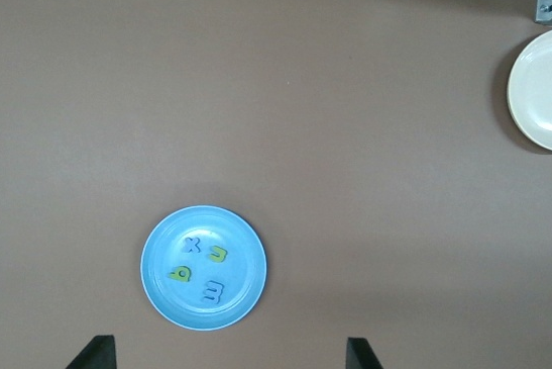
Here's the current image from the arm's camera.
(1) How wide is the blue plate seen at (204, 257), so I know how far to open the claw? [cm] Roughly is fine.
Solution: Probably around 20 centimeters.
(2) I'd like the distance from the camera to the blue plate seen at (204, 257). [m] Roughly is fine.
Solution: That's 0.64 meters.
